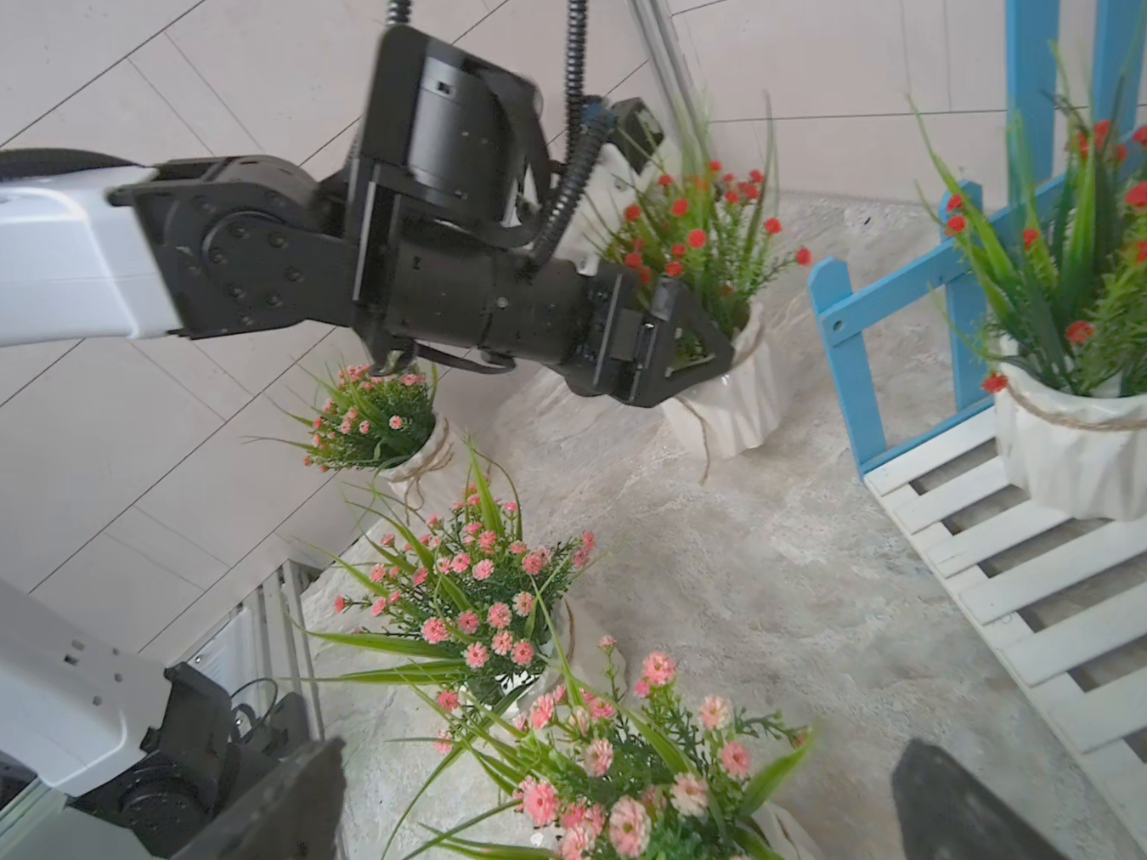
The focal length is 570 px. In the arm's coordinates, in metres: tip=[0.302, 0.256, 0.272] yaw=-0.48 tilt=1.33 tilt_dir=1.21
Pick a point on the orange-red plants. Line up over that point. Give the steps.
Orange-red plants: pixel (1132, 257)
Where the gripper would land: below the image
Offset right in the image ≈ 0.173 m
Offset up in the image ≈ 0.166 m
Image right, in the arm's axes = (cos(yaw), sin(yaw)) = (cos(-0.48), sin(-0.48)) = (0.887, -0.462)
Image up, in the arm's axes = (-sin(yaw), cos(yaw)) = (0.462, 0.887)
Move = offset right × image right + offset up × image up = 0.173 × (0.887, -0.462) + 0.166 × (0.462, 0.887) = (0.230, 0.067) m
Target = tip + move = (0.302, 0.256) + (0.230, 0.067) = (0.532, 0.323) m
Distance to move = √(0.230² + 0.067²) = 0.240 m
Lined up to begin with (within 0.02 m)? 0.240 ≥ 0.02, so no
